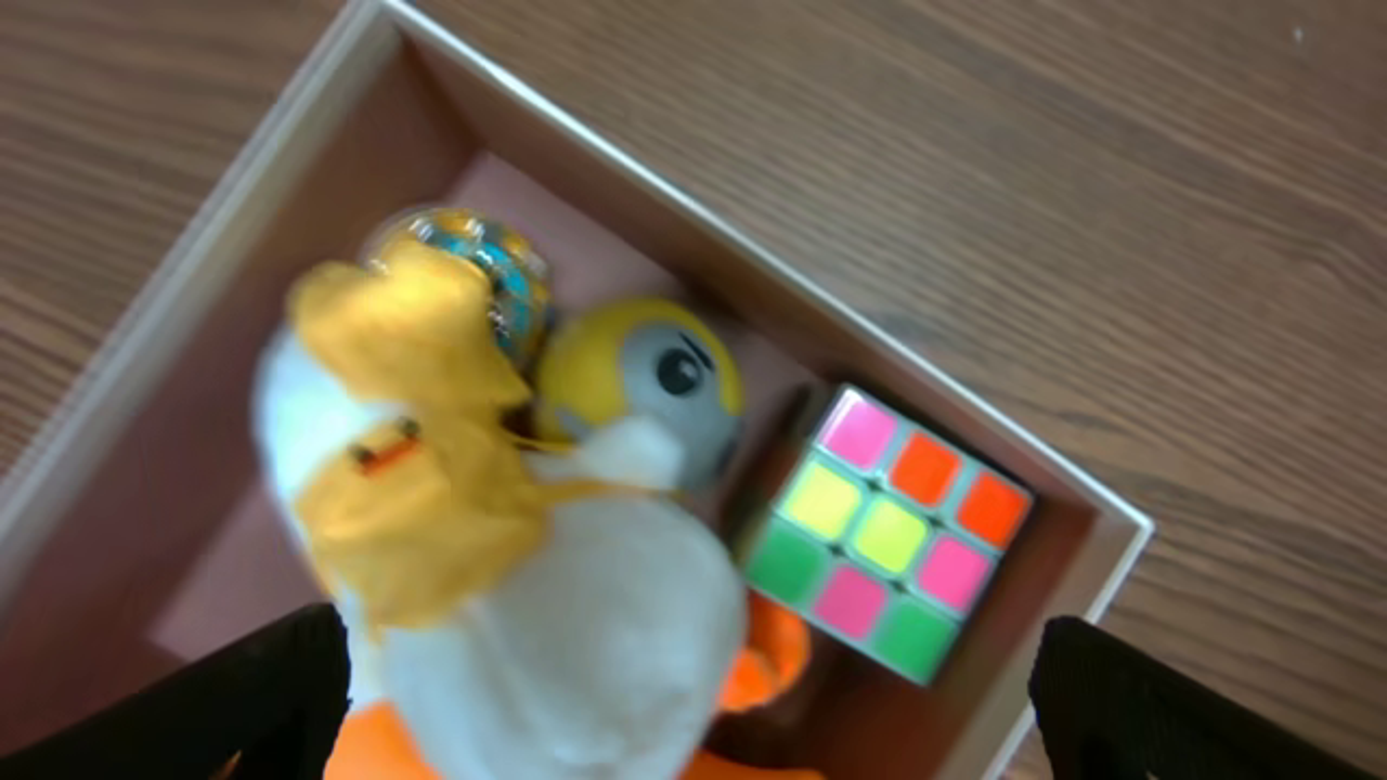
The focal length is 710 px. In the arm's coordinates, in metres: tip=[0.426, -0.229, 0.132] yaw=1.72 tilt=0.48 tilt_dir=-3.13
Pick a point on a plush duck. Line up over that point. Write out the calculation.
Plush duck: pixel (536, 592)
Where the gripper would land: (672, 563)
Error right in the picture ≈ -0.027 m
Error up in the picture ≈ -0.004 m
Picture right, in the arm's axes = (cos(yaw), sin(yaw)) = (cos(1.72), sin(1.72)) = (-0.149, 0.989)
Picture up, in the arm's axes = (-sin(yaw), cos(yaw)) = (-0.989, -0.149)
Move = error right * picture right + error up * picture up = -0.027 * (-0.149, 0.989) + (-0.004) * (-0.989, -0.149) = (0.008, -0.026) m
Goal = tip + move = (0.426, -0.229) + (0.008, -0.026) = (0.434, -0.255) m
Length of the move = sqrt(0.008^2 + (-0.026)^2) = 0.027 m
Lined up before the move (within 0.02 m)? 0.027 >= 0.02, so no
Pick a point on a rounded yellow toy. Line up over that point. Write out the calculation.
Rounded yellow toy: pixel (633, 358)
Where the gripper would land: (672, 563)
Error right in the picture ≈ -0.010 m
Error up in the picture ≈ 0.043 m
Picture right, in the arm's axes = (cos(yaw), sin(yaw)) = (cos(1.72), sin(1.72)) = (-0.149, 0.989)
Picture up, in the arm's axes = (-sin(yaw), cos(yaw)) = (-0.989, -0.149)
Move = error right * picture right + error up * picture up = -0.010 * (-0.149, 0.989) + 0.043 * (-0.989, -0.149) = (-0.041, -0.016) m
Goal = tip + move = (0.426, -0.229) + (-0.041, -0.016) = (0.385, -0.245) m
Length of the move = sqrt((-0.041)^2 + (-0.016)^2) = 0.044 m
Lined up before the move (within 0.02 m)? 0.044 >= 0.02, so no
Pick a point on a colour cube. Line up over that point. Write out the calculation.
Colour cube: pixel (878, 534)
Where the gripper would land: (672, 563)
Error right in the picture ≈ 0.052 m
Error up in the picture ≈ 0.000 m
Picture right, in the arm's axes = (cos(yaw), sin(yaw)) = (cos(1.72), sin(1.72)) = (-0.149, 0.989)
Picture up, in the arm's axes = (-sin(yaw), cos(yaw)) = (-0.989, -0.149)
Move = error right * picture right + error up * picture up = 0.052 * (-0.149, 0.989) + 0.000 * (-0.989, -0.149) = (-0.008, 0.051) m
Goal = tip + move = (0.426, -0.229) + (-0.008, 0.051) = (0.418, -0.178) m
Length of the move = sqrt((-0.008)^2 + 0.051^2) = 0.052 m
Lined up before the move (within 0.02 m)? 0.052 >= 0.02, so no
